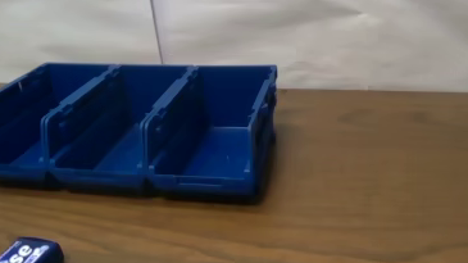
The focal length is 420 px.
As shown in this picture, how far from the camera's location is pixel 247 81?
0.490 meters

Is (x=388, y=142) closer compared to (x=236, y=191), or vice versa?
(x=236, y=191)

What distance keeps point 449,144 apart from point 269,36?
272mm

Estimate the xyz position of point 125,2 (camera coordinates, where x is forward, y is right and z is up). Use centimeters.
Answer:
(60.6, -15.0, 18.0)

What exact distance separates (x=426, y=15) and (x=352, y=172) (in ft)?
0.800

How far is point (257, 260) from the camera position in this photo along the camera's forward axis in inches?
12.94

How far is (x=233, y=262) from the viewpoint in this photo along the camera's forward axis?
0.330m

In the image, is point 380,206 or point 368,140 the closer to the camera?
point 380,206

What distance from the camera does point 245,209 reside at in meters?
0.384

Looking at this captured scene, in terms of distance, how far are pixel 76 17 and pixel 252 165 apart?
16.47 inches

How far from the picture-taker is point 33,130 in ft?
1.692

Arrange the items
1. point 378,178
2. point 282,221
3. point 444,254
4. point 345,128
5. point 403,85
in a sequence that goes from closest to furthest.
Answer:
point 444,254
point 282,221
point 378,178
point 345,128
point 403,85

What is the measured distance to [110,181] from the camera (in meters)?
0.400

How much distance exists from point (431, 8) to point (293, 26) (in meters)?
0.175

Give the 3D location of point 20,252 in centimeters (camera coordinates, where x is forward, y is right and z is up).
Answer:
(33.1, -16.1, -9.2)

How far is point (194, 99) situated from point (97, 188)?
0.138 meters

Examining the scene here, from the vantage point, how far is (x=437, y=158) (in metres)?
0.424

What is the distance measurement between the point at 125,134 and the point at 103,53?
191 mm

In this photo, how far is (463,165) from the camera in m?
0.408

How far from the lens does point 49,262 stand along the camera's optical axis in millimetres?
329

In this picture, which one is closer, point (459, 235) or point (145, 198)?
point (459, 235)

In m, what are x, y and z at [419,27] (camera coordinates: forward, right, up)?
(0.521, 0.239, 0.133)

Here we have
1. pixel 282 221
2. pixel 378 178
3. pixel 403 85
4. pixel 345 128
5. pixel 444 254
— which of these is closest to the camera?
pixel 444 254
